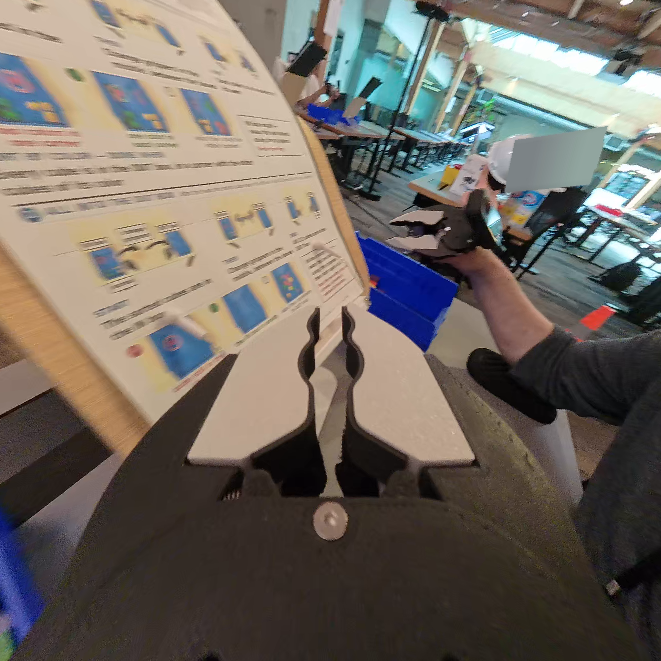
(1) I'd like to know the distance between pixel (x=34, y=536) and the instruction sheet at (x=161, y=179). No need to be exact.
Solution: 325 millimeters or so.
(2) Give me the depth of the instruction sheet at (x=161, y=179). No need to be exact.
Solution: It's about 178 millimeters away.
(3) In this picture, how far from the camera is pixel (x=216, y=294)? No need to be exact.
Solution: Close to 198 millimeters.
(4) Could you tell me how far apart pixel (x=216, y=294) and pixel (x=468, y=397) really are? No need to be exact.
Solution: That's roughly 176 millimeters.
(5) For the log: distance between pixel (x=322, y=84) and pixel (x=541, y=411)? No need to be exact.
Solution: Around 4326 millimeters.
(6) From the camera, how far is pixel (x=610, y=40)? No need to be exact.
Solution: Somewhere near 4583 millimeters.
